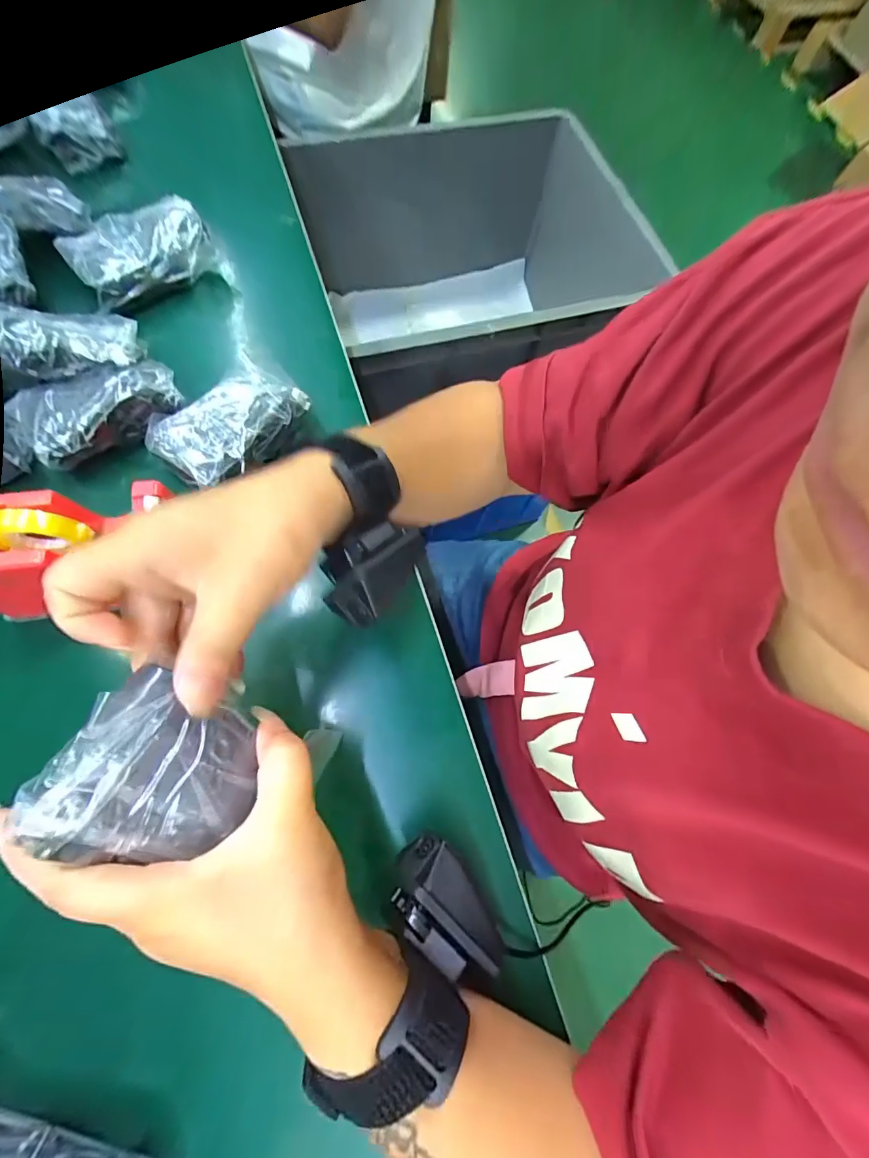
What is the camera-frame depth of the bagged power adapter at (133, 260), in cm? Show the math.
Edge pixels: (73, 273), (210, 234)
True span across the line of sight ~ 12.4 cm
Apparent span = sqrt((210 - 73)**2 + (273 - 234)**2) = 142 px
Focal length ~ 450 px
Distance = focal length * true span / apparent span = 450 * 12.4 / 142 = 39.3 cm
